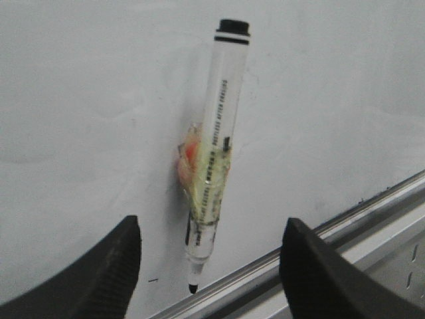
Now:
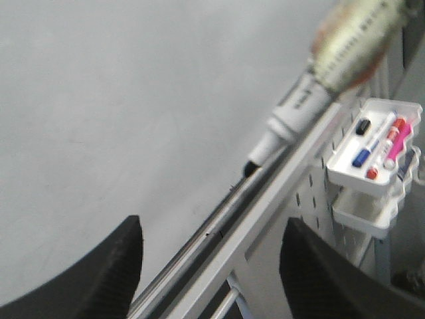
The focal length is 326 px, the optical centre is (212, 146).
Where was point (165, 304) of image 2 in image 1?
[253, 297]
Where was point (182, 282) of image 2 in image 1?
[277, 281]
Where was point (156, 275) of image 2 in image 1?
[257, 258]
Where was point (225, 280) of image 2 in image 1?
hidden
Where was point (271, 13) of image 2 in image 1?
out of view
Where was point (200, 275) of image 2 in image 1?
hidden
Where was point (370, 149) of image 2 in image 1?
out of view
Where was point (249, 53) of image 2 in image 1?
out of view
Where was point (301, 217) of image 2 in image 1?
[410, 276]
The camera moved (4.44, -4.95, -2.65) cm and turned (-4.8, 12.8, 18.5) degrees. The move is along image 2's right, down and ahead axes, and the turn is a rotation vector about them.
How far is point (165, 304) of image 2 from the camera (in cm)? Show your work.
Match in image 1: (253, 297)
Lens distortion: small
With the camera's turn undone = (253, 297) rotated by (4.8, -12.8, -18.5) degrees = (220, 255)
Parallax in x = 220 − 165 = 55 px
Pixels from centre = 220 − 212 = 8 px
Depth = (focal length × move right − pixels from centre × move ahead) / parallax = (326 × 4.44 − 8 × (-2.65)) / 55 = (1447.44 − (-21.2)) / 55 = 1468.64 / 55 = 26.7 cm
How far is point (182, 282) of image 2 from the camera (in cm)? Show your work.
Match in image 1: (277, 281)
Lens distortion: small
With the camera's turn undone = (277, 281) rotated by (4.8, -12.8, -18.5) degrees = (237, 232)
Parallax in x = 237 − 182 = 55 px
Pixels from centre = 237 − 212 = 25 px
Depth = (focal length × move right − pixels from centre × move ahead) / parallax = (326 × 4.44 − 25 × (-2.65)) / 55 = (1447.44 − (-66.25)) / 55 = 1513.69 / 55 = 27.5 cm
